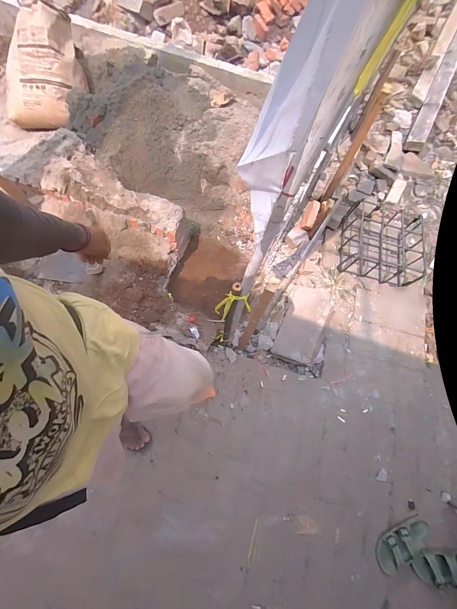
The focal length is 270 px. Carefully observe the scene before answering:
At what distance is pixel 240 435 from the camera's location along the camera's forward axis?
1196mm

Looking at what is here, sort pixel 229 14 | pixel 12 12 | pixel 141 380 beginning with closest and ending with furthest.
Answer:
pixel 141 380 → pixel 12 12 → pixel 229 14

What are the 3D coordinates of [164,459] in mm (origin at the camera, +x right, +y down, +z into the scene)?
(-278, 670, 1170)

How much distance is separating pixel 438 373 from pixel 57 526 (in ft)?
5.798

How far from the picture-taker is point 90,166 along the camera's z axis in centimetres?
131.5

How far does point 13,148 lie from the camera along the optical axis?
4.428 feet

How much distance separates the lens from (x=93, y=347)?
42.1 centimetres

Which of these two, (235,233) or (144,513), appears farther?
(235,233)

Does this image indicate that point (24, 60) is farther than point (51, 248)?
Yes

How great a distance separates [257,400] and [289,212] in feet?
2.970

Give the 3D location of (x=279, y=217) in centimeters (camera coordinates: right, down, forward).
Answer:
(8.6, -14.9, 46.2)

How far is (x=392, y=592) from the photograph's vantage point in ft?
3.165

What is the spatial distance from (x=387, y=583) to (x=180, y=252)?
1620 mm

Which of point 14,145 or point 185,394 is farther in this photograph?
point 14,145

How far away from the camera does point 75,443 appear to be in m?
0.395

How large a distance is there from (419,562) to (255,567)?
1.959 ft

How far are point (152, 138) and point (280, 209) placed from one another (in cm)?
130.7

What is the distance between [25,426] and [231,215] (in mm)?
1531

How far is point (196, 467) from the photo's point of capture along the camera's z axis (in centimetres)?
114.0

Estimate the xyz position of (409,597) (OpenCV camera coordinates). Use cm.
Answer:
(63.1, 102.4, 94.6)

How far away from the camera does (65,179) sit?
125.6 cm

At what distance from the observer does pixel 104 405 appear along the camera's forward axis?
433 mm

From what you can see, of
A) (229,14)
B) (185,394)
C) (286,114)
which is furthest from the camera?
(229,14)
